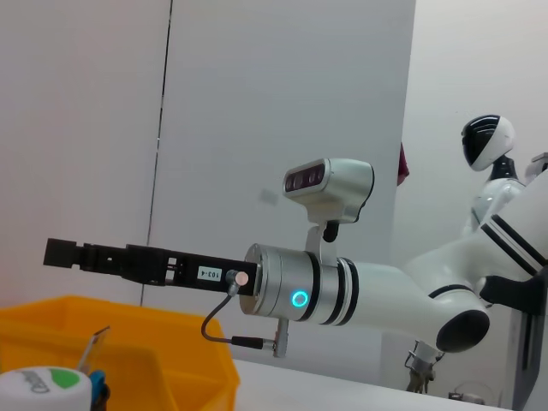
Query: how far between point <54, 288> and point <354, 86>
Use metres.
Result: About 0.528 m, straight-line.
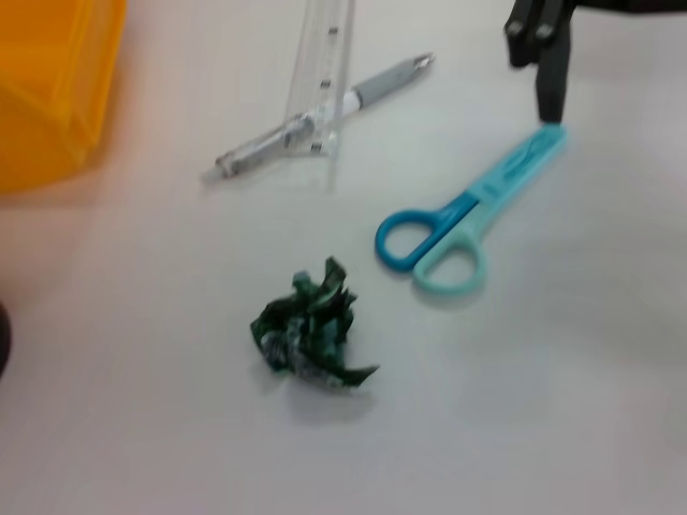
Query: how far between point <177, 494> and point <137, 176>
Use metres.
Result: About 0.159 m, straight-line.
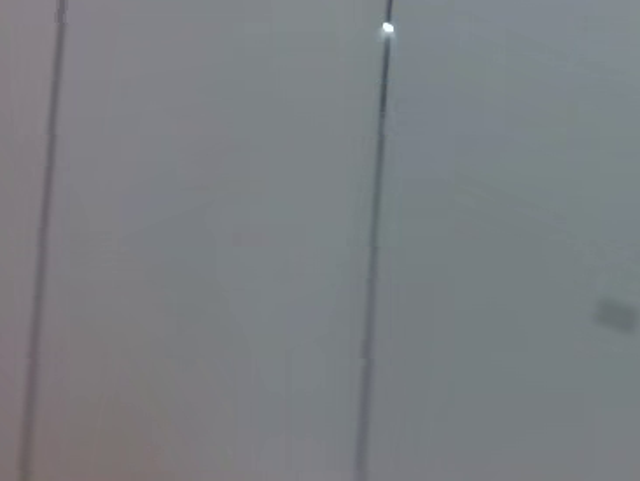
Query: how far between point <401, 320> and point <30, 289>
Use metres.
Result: About 0.424 m, straight-line.
